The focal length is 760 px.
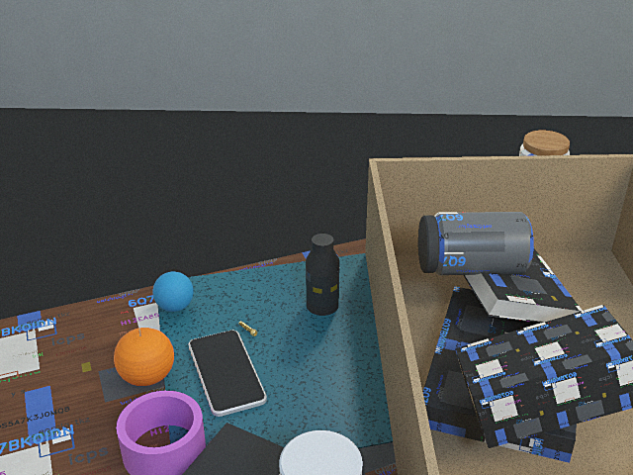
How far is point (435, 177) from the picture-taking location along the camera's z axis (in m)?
1.127

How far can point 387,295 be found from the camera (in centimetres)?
91.8

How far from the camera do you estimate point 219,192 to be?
10.188 feet

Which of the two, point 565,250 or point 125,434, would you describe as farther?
point 565,250

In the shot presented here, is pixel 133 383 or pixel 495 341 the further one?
pixel 133 383

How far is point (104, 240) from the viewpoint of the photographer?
281.1cm

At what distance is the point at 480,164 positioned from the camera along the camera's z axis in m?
1.117

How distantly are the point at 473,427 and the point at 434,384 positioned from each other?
0.067m

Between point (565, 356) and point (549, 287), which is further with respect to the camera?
point (549, 287)

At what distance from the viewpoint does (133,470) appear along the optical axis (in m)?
0.839

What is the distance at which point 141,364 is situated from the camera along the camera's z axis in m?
0.924

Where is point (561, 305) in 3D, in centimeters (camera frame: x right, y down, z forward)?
(30.3, 8.4, 94.2)

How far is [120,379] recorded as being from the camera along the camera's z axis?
977mm

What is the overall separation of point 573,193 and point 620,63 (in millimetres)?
2728

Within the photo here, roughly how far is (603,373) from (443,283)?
0.389 m

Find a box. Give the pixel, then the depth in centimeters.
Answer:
[549, 375], 77.0 centimeters

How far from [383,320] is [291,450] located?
28.6cm

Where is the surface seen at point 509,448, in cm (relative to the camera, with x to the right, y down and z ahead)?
(22.3, 24.3, 87.7)

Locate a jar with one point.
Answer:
[475,242]
